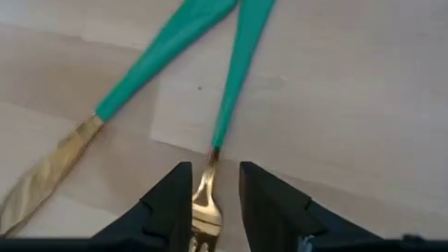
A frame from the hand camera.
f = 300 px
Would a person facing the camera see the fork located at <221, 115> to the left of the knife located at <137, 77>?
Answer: yes
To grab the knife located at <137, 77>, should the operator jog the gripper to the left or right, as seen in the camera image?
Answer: left
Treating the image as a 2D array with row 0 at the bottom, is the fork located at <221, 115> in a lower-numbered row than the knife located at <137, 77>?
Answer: yes
